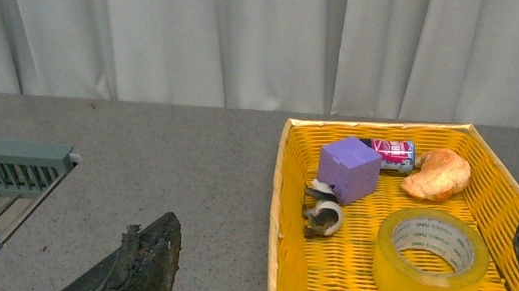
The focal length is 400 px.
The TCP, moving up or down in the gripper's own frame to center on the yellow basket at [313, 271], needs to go 26cm down.
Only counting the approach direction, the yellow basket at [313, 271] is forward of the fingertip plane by 23cm.
